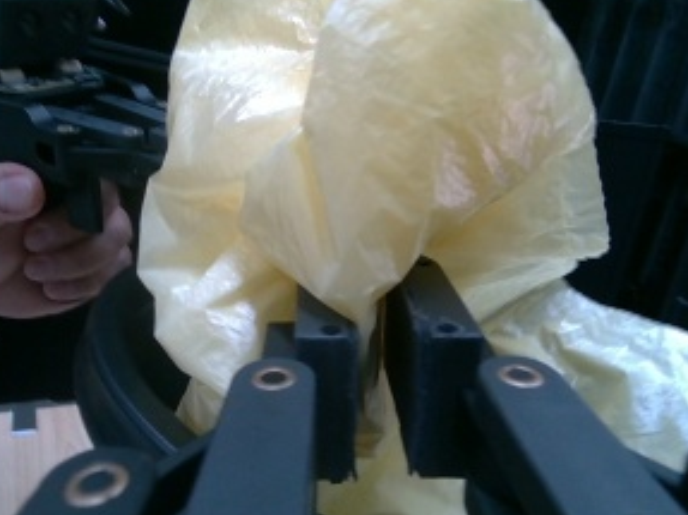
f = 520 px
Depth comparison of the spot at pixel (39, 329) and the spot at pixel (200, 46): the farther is the spot at pixel (39, 329).
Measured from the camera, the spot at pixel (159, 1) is 114.5 centimeters away.
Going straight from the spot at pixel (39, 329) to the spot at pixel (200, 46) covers 138.5 centimeters.
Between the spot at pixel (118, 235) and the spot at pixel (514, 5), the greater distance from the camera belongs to the spot at pixel (118, 235).
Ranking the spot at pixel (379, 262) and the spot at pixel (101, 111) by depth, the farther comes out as the spot at pixel (101, 111).
